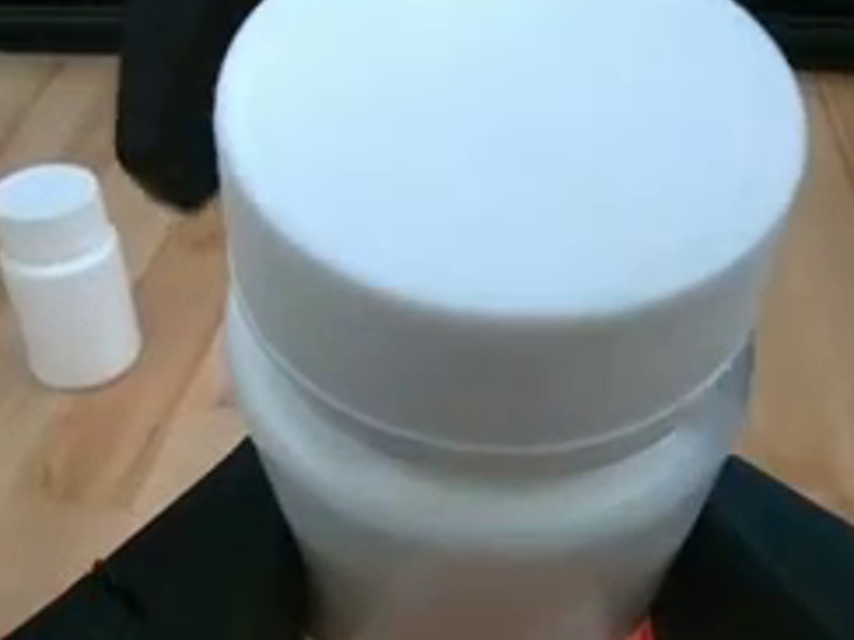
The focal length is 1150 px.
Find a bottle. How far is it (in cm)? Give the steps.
Position in the image: (64, 271)
Edge pixels: (35, 170), (97, 385)
Size in pixels = sqrt((97 - 35)^2 + (385 - 170)^2) = 224 px
Real size: about 7.7 cm
Distance = focal length * real size / size in pixels = 1150 * 7.7 / 224 = 39.5 cm
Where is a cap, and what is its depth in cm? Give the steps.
Position in the image: (516, 124)
Edge pixels: (225, 187), (796, 187)
Size in pixels = 796 - 225 = 571 px
Real size: about 3.1 cm
Distance = focal length * real size / size in pixels = 1150 * 3.1 / 571 = 6.2 cm
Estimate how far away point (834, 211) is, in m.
0.469
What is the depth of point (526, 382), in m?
0.061
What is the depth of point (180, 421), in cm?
38.3
